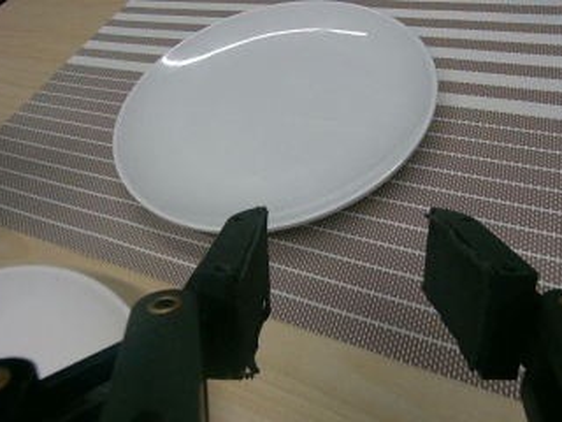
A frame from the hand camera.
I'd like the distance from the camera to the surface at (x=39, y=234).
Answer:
244 mm
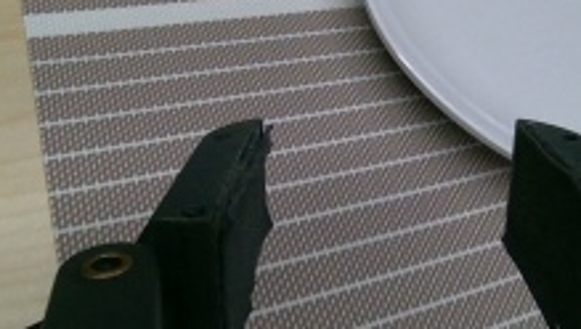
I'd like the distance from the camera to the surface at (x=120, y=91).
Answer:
202 mm
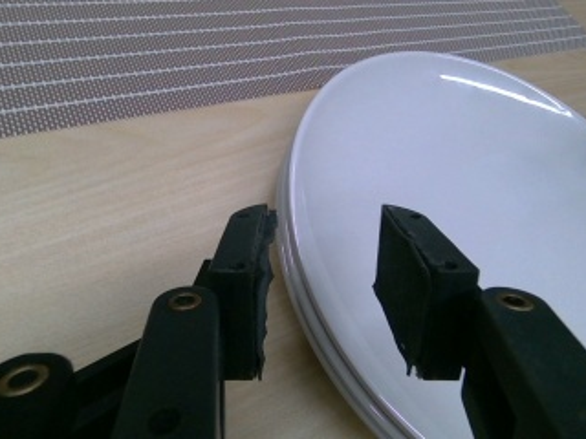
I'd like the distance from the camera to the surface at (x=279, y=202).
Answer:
144 mm
